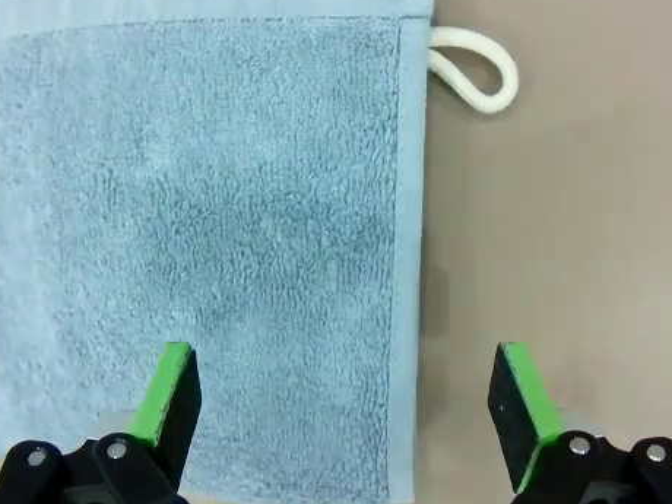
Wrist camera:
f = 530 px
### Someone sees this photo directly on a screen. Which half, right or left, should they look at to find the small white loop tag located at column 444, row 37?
right

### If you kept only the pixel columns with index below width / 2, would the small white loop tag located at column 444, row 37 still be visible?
no

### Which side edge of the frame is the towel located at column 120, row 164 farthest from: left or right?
right

